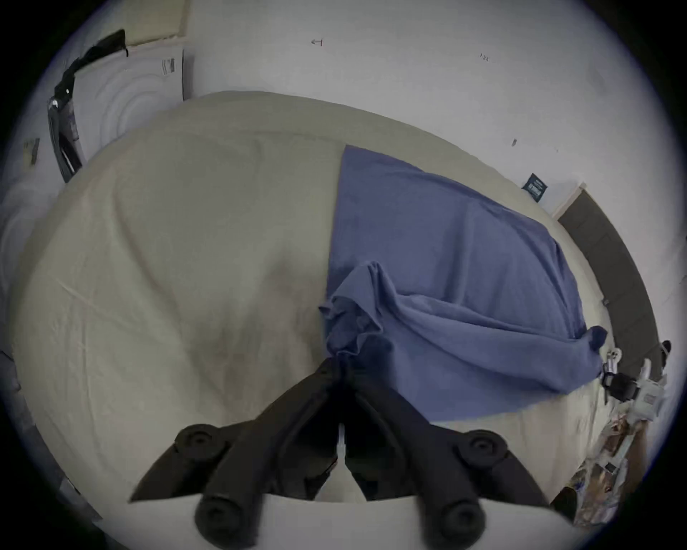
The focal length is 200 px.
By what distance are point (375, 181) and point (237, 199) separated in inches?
6.59

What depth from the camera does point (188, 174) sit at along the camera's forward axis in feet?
0.591

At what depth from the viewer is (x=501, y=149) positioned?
2.131ft

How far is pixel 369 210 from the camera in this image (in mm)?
210

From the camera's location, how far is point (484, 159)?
720mm

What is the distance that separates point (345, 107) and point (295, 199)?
657mm

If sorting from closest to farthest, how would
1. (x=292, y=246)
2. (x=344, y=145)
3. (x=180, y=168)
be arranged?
(x=292, y=246) < (x=180, y=168) < (x=344, y=145)

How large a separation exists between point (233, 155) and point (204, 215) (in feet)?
0.410

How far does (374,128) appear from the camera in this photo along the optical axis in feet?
1.417

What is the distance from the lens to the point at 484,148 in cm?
67.9

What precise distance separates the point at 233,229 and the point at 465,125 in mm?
996

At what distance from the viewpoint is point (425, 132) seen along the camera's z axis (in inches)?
25.73

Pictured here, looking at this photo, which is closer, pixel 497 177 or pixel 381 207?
pixel 381 207

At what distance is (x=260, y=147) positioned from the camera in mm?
240

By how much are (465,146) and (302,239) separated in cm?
97.3

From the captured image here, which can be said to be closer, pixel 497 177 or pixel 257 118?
pixel 257 118

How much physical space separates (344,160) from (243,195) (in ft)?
0.499

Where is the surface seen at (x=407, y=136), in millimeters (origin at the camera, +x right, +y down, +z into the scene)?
(183, -403, 479)

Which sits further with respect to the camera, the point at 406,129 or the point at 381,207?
the point at 406,129

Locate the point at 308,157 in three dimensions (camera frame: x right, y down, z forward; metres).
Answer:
(-0.048, -0.164, 0.246)

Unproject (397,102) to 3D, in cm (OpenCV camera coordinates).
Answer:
(21.8, -70.6, 61.2)

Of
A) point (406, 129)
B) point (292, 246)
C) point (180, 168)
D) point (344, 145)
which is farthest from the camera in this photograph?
point (406, 129)

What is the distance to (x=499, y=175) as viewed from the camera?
2.074 feet
